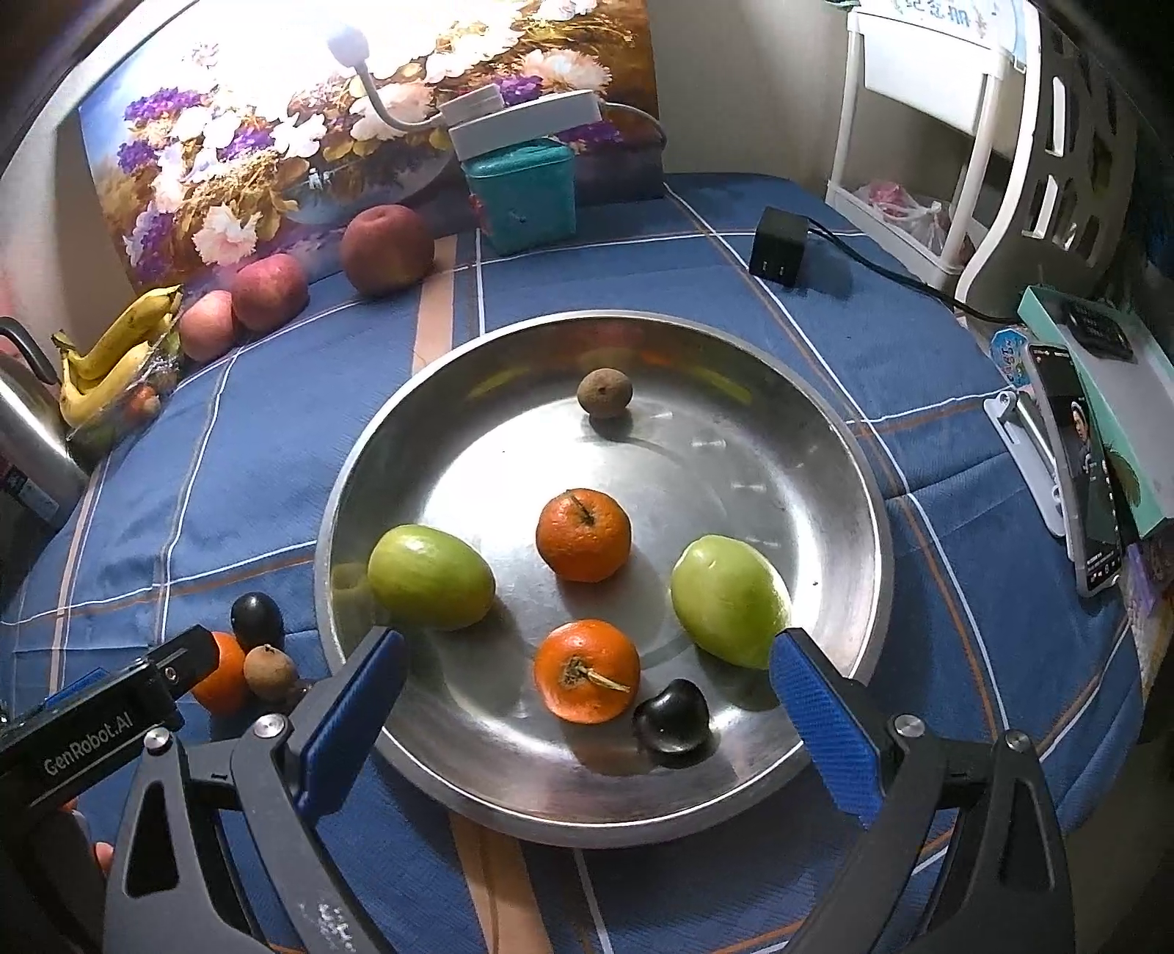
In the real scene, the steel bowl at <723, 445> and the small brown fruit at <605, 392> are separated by 6.3 cm, point to point.
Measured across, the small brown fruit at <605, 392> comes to 2.7 cm.
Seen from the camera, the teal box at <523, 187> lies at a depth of 27.5 cm.
